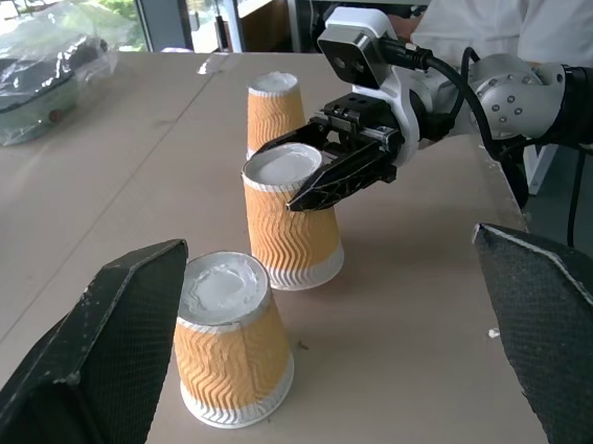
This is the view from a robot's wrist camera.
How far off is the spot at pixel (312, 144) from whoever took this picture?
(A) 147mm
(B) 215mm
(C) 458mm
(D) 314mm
D
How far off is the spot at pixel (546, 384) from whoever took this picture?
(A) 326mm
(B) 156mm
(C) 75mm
C
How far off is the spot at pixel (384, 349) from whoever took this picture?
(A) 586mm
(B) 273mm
B
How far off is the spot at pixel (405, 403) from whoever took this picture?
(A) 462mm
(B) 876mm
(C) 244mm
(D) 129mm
C
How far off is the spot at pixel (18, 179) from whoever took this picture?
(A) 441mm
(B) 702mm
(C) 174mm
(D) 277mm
A
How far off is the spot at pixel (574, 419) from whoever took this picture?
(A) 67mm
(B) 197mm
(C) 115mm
A
